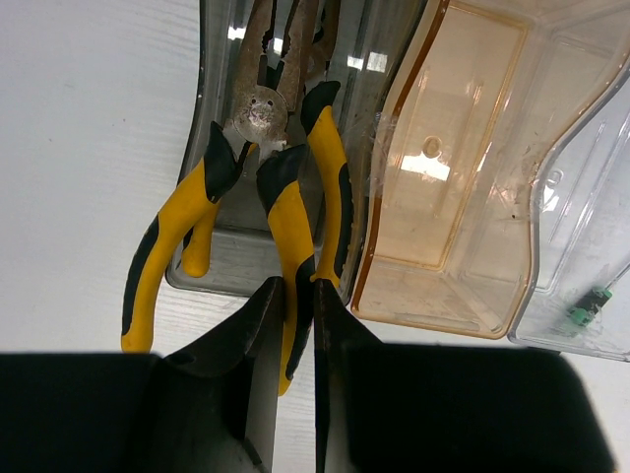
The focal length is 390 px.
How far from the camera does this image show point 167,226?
0.433 ft

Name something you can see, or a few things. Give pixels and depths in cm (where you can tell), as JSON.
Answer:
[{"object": "grey bin", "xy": [234, 264]}, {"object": "pliers", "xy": [296, 227], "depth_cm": 12.7}]

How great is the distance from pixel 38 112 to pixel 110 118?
0.114 feet

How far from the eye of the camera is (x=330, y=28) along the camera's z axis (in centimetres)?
16.5

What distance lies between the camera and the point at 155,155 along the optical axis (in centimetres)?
20.4

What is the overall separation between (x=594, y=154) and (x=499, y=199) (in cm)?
7.4

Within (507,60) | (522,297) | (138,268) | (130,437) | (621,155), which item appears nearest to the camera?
(130,437)

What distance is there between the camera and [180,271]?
0.508 ft

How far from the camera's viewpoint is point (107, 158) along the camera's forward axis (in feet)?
0.66

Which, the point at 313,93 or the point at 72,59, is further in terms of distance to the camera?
the point at 72,59

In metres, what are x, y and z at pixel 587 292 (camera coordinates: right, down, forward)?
(0.188, 0.034, 0.259)

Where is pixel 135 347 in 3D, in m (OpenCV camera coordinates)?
(-0.070, 0.041, 0.151)

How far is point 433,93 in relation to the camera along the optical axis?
207 millimetres

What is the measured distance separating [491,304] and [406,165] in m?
0.09

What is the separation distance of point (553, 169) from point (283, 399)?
0.743ft

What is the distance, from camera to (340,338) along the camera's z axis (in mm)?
87

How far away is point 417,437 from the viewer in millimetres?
30

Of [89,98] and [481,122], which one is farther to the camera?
[481,122]
